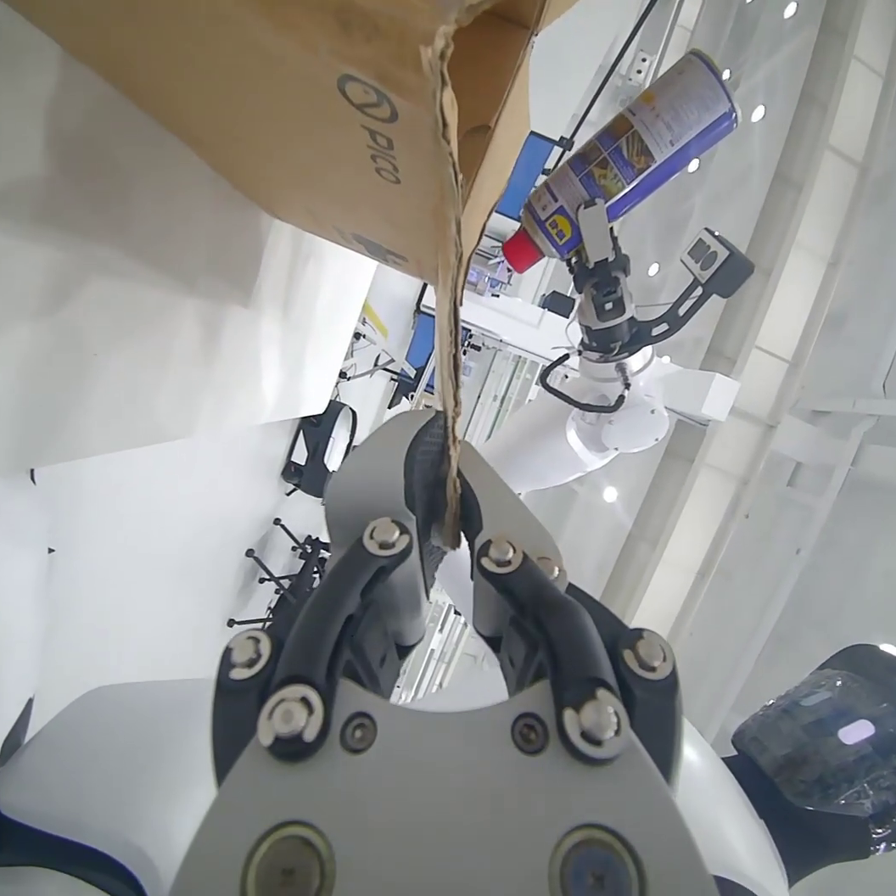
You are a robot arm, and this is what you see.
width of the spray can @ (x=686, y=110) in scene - 6 centimetres
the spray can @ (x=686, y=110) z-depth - 27 centimetres
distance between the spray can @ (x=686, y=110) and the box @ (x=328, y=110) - 28 centimetres
